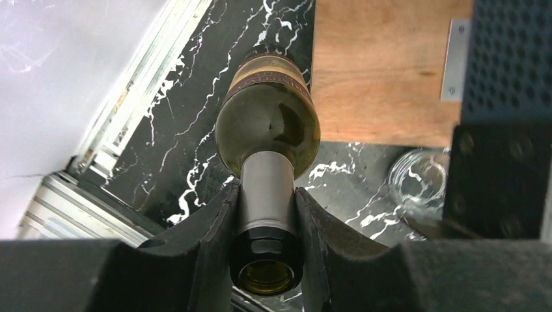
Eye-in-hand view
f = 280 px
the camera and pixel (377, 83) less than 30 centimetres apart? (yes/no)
No.

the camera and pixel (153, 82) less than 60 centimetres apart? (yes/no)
Yes.

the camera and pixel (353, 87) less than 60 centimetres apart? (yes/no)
Yes.

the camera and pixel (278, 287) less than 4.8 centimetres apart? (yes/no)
No.

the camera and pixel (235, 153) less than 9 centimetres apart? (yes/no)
No.

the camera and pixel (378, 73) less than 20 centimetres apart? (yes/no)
No.

